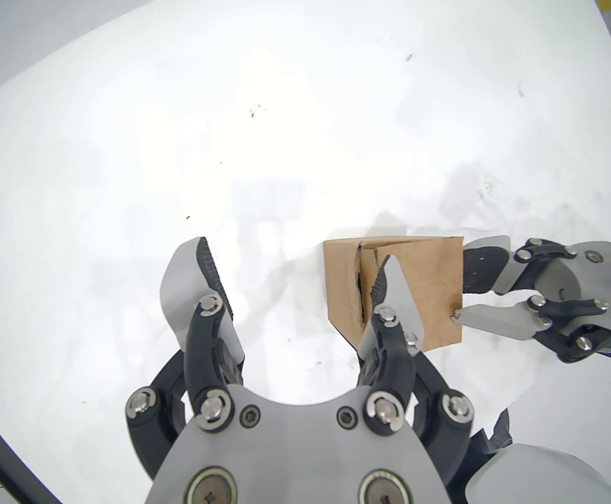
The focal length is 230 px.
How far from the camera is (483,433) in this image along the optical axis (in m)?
0.683

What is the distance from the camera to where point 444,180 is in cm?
24.5

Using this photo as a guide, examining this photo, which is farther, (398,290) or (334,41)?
(334,41)

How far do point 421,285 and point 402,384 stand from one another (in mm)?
103

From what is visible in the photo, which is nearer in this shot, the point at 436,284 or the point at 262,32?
the point at 436,284

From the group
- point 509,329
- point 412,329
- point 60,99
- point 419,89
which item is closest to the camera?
point 412,329

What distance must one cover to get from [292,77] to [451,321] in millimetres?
252

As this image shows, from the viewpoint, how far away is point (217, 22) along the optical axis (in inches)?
7.68

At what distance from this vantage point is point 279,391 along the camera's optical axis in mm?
230

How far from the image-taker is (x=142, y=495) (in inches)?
8.43

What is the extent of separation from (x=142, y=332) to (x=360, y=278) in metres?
0.201

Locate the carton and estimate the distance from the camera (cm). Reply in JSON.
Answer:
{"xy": [437, 292], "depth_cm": 15.9}

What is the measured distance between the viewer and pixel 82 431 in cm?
20.2

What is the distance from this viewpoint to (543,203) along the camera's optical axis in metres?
0.269

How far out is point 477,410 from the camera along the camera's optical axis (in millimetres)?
276

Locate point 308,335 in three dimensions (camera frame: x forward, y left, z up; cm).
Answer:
(23.1, -1.1, -7.8)

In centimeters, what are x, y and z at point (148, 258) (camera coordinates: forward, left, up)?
(20.2, 13.5, -0.1)

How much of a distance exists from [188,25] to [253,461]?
1.010 ft
